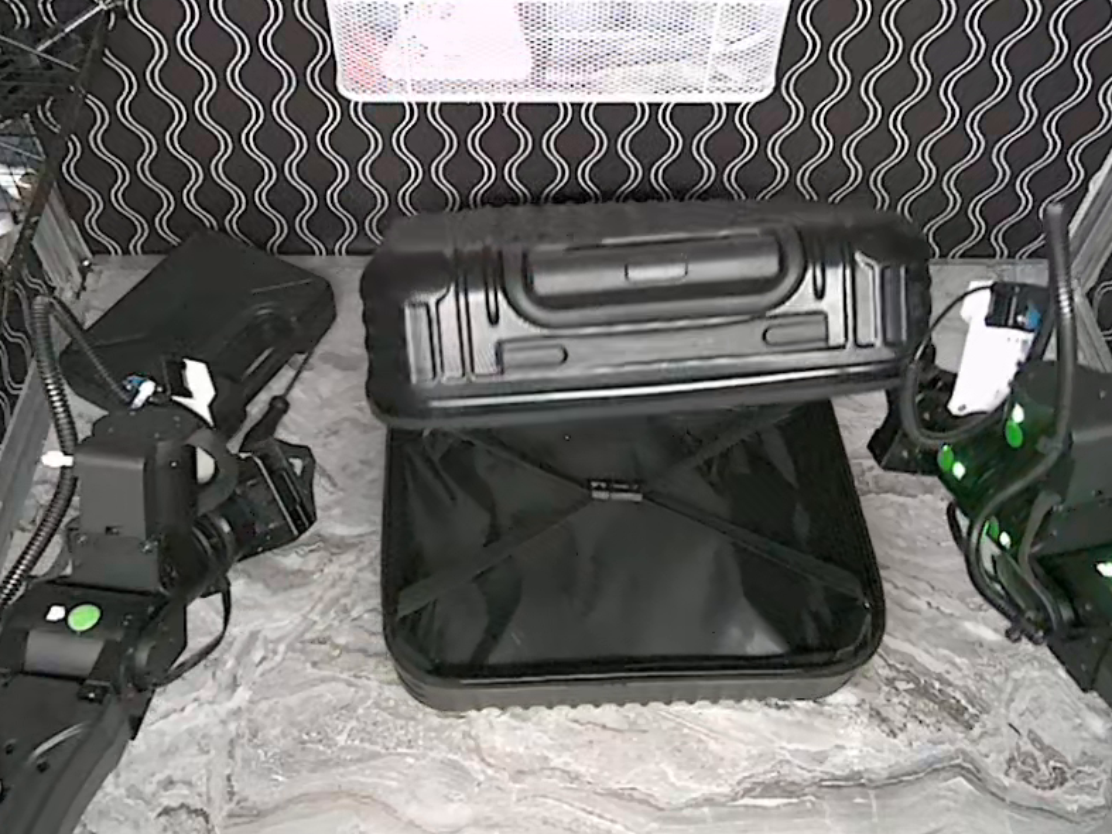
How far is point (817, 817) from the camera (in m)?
0.844
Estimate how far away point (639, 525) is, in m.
0.917
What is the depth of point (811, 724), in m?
0.892
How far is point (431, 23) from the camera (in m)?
0.904
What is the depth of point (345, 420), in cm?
109.1
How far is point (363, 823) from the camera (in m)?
0.842
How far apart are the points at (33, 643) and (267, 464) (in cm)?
19.4
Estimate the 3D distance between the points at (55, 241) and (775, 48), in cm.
82.4
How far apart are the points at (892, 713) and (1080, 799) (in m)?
0.153
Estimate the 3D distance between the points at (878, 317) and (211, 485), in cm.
44.4
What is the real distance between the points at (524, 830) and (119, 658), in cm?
43.3
